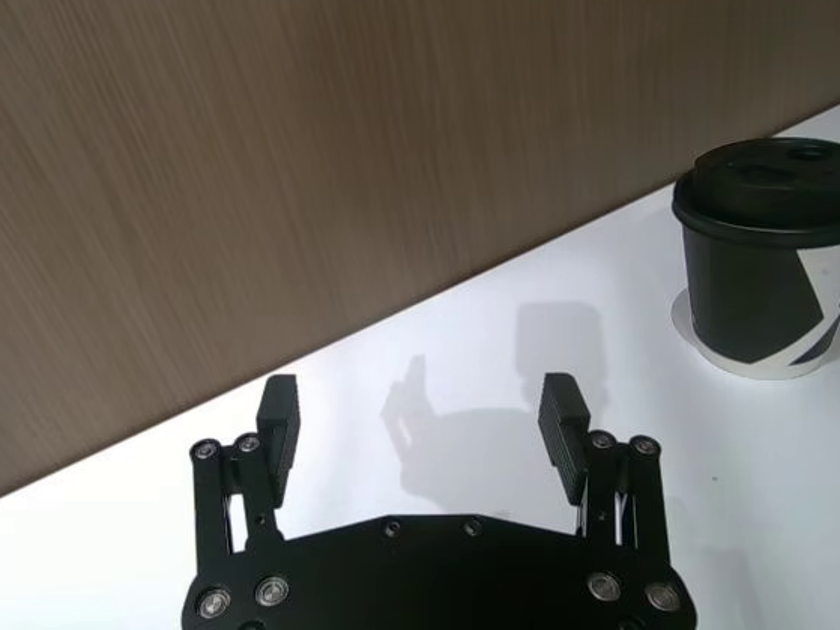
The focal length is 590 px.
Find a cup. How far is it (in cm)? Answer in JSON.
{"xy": [776, 260], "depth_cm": 25.6}
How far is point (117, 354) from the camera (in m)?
0.353
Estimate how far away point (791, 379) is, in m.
0.293
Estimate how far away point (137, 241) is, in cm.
33.3
